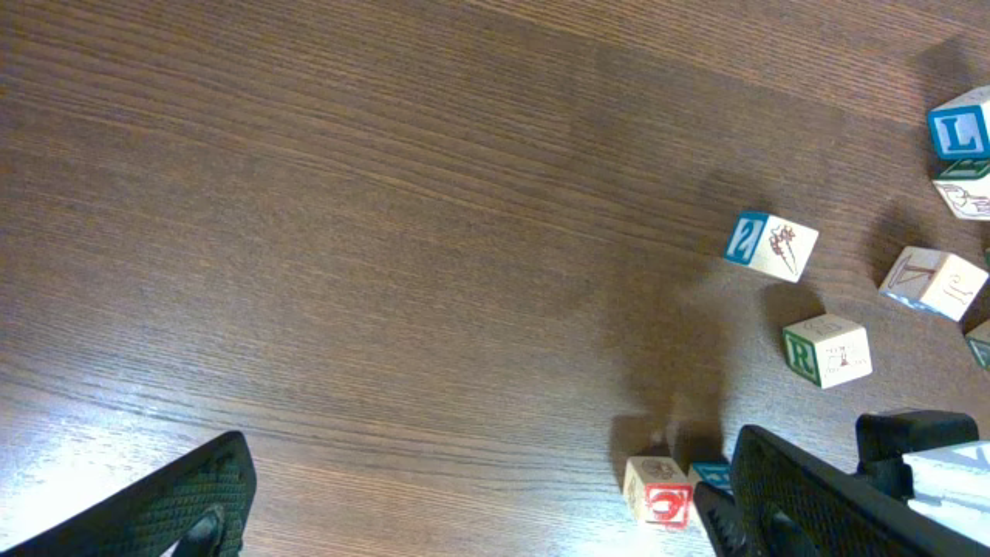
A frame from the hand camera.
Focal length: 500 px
**Question:** how much to nudge the hand left or right for the blue-topped block at (956, 121)
(in centimetres) Just the number. Positive means left.
**Answer:** -25.7

**Question:** how far in front of the tool tip is the numbered block at (771, 245), along the approach
(in centimetres) Just the number.
**Answer:** 17.9

**Question:** How far left/right must the TCP travel to sit in line with the numbered block at (771, 245) in centimetres? Just the number. Positive means left.
**Answer:** -14.8

**Question:** What is the forward (approach-axis) distance from the jaw tips to the blue-topped block at (956, 121) in centimetres? Just the number.
**Answer:** 21.8

**Question:** up or down in the picture so the gripper points at the blue-topped block at (956, 121)
**Answer:** up

